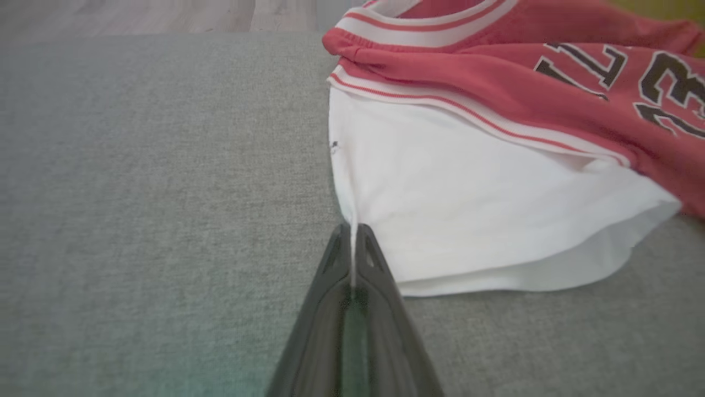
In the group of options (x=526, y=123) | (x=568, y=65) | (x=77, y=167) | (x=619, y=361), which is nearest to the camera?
(x=619, y=361)

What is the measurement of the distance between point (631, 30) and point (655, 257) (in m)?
0.184

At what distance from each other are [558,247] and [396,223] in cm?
6.4

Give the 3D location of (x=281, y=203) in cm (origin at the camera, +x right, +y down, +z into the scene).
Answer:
(-2.8, -0.3, 10.7)

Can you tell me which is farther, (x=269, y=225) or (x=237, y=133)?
(x=237, y=133)

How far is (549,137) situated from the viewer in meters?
0.136

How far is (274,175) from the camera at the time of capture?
11.5 cm

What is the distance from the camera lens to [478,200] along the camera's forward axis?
0.118 meters

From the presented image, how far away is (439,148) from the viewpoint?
13.4 centimetres

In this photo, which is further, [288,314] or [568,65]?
[568,65]

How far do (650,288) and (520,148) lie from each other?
0.078 metres

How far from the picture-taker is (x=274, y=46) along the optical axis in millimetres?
185

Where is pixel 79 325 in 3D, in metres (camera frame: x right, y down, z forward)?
(-0.085, 0.035, 0.079)

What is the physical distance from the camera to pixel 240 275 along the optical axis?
91 millimetres

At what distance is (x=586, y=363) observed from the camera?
8.4cm

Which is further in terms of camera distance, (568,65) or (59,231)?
(568,65)

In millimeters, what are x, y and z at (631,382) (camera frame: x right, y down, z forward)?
(92, 56, 82)

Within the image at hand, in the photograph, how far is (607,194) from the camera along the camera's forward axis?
0.114 metres

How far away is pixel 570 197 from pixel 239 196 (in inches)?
5.64

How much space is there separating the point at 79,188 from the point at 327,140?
0.347 ft

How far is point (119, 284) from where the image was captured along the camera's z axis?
86mm

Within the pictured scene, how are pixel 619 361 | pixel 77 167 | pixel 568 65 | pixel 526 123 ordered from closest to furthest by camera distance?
pixel 619 361, pixel 77 167, pixel 526 123, pixel 568 65

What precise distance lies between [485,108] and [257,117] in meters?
0.123
